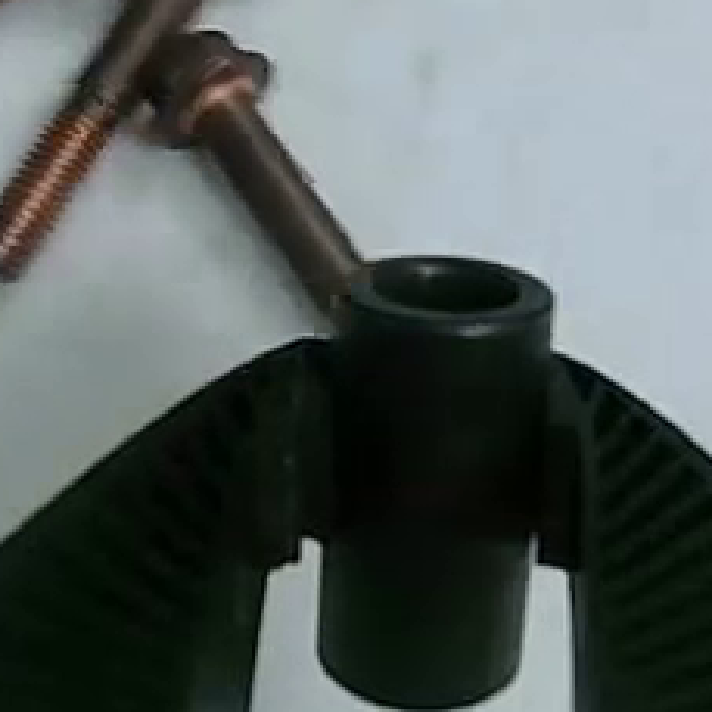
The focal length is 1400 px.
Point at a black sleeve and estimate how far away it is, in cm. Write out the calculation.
Position in the image: (430, 495)
Opposite edges: (416, 708), (459, 260)
Span in the image = sqrt((459 - 416)^2 + (708 - 260)^2) = 450 px
Real span ≈ 4.3 cm
Distance = focal length * real span / span in the image = 1400 * 4.3 / 450 = 13.4 cm
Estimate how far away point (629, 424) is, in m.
0.124
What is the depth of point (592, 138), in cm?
21.9
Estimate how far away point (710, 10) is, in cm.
23.0
